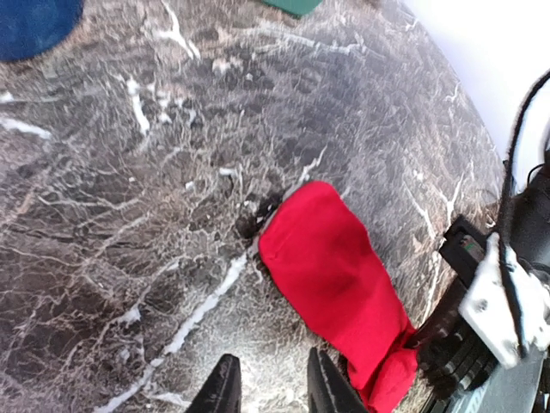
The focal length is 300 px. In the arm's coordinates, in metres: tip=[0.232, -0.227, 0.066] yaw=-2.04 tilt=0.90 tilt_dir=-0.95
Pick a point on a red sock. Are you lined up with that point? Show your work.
Red sock: pixel (323, 264)
Where the gripper would land, going straight down: (215, 344)
Gap right in the picture ≈ 0.064 m
Gap up in the picture ≈ 0.045 m
Picture right, in the arm's axes = (cos(yaw), sin(yaw)) = (cos(-2.04), sin(-2.04)) = (-0.452, -0.892)
Picture up, in the arm's axes = (-sin(yaw), cos(yaw)) = (0.892, -0.452)
Move = gap right · picture right + gap up · picture up = 0.064 · (-0.452, -0.892) + 0.045 · (0.892, -0.452) = (0.011, -0.077) m
Target = tip + move = (0.232, -0.227) + (0.011, -0.077) = (0.243, -0.304) m
Length of the move = √(0.011² + (-0.077)²) = 0.078 m
Lined up (within 0.02 m)? 0.078 ≥ 0.02, so no
